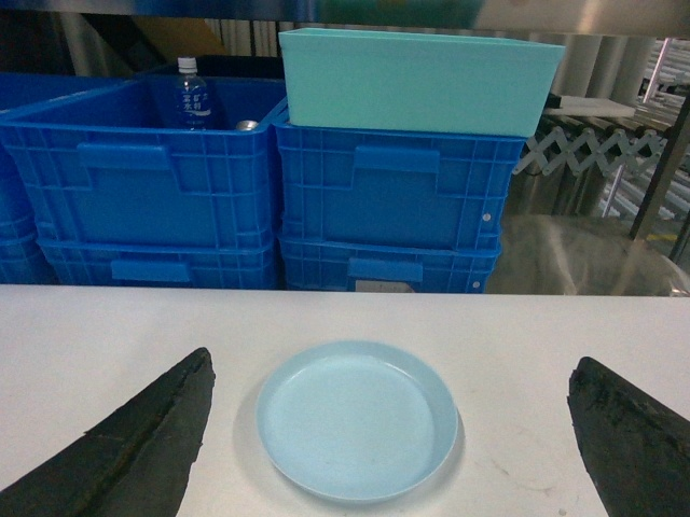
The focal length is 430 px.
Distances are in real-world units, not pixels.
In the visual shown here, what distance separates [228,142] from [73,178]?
0.20 meters

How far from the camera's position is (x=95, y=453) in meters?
0.07

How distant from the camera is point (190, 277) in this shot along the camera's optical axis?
1.932 ft

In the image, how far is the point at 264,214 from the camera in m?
0.57

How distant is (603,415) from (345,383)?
1.228ft

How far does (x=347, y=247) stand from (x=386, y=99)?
0.20m

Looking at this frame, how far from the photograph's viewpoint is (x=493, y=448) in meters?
0.39

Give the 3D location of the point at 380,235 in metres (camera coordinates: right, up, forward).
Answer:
(0.041, 0.046, 0.602)

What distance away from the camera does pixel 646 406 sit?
3.21 inches

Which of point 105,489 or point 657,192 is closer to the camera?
point 105,489

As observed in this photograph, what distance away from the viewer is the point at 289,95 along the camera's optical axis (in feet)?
1.66

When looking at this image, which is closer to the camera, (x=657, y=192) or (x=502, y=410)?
(x=502, y=410)

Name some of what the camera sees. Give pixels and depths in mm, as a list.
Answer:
- blue tray [359,419]: 407 mm
- teal bin [415,77]: 489 mm

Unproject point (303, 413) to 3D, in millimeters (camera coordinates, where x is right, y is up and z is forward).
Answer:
(-44, -138, 411)

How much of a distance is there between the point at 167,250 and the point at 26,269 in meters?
0.21

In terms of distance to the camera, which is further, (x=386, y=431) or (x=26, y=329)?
(x=26, y=329)

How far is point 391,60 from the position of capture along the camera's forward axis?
48.1cm

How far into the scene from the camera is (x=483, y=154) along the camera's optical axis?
1.762 feet
